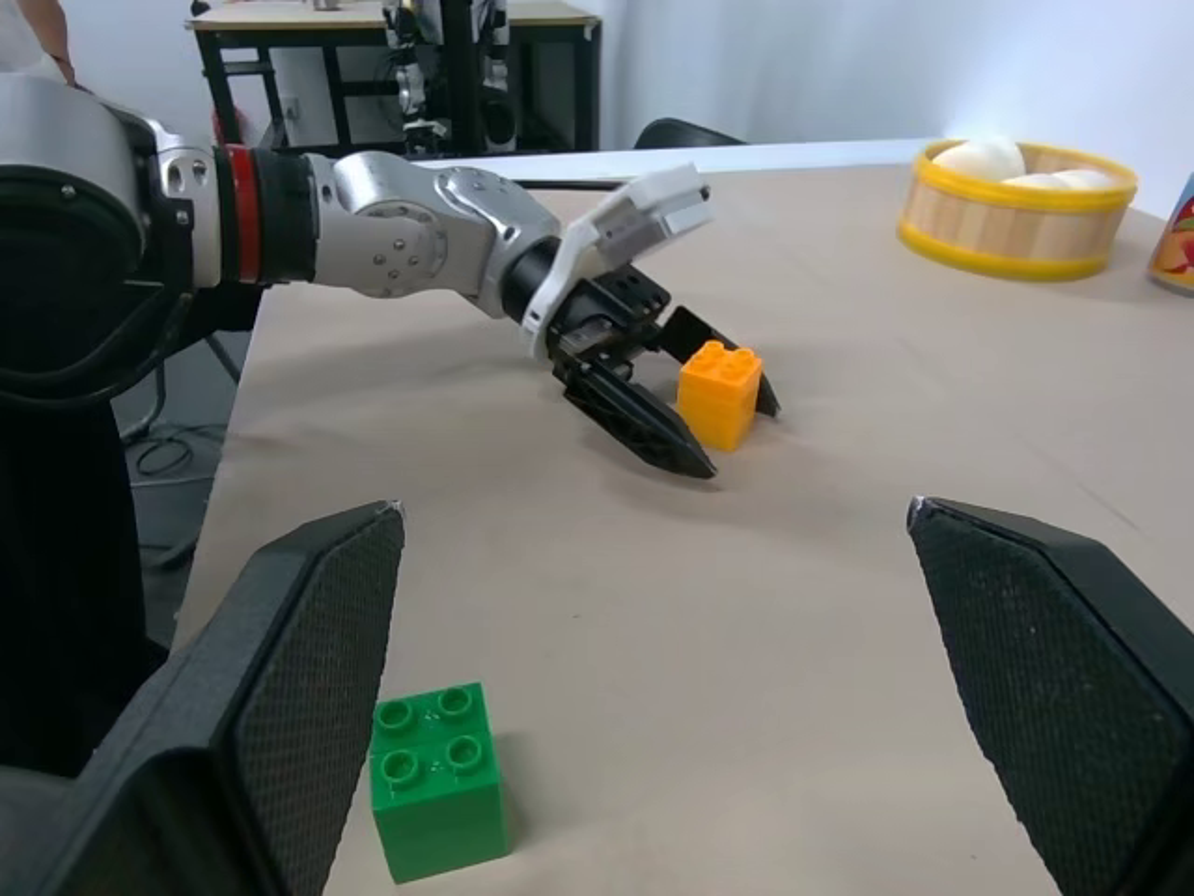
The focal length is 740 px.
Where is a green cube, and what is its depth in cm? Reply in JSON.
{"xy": [439, 775], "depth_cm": 17.6}
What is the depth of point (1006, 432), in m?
0.37
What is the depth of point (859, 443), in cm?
36.2
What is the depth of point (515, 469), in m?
0.34
